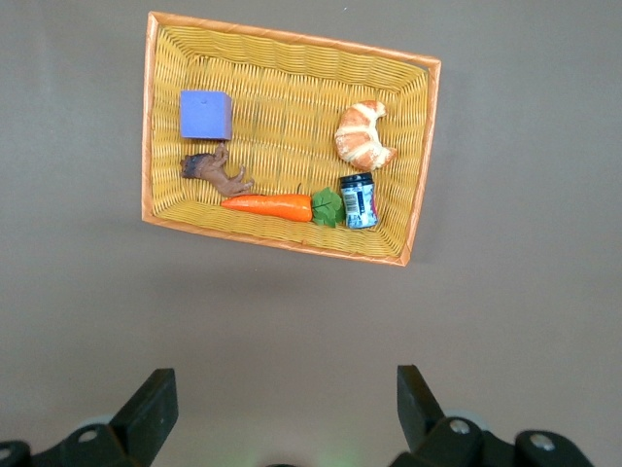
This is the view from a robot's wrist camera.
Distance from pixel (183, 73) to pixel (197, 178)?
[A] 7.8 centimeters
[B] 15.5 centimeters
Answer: B
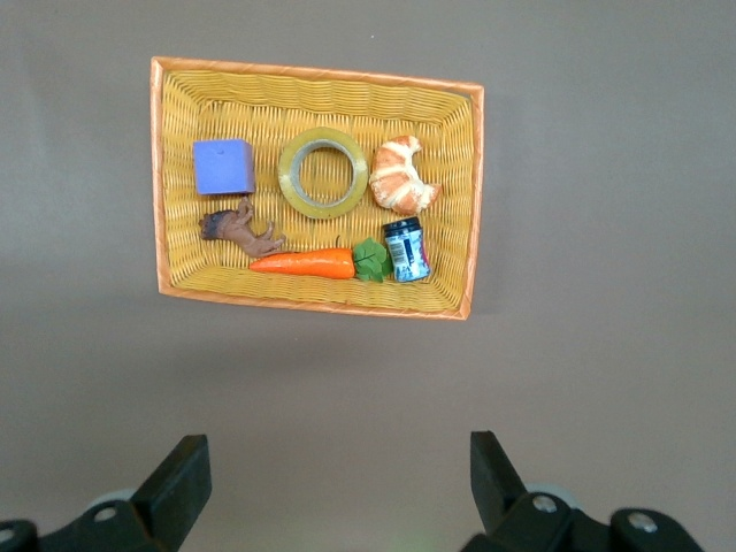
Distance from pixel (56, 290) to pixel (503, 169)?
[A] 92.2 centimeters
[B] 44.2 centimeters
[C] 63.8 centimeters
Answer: C
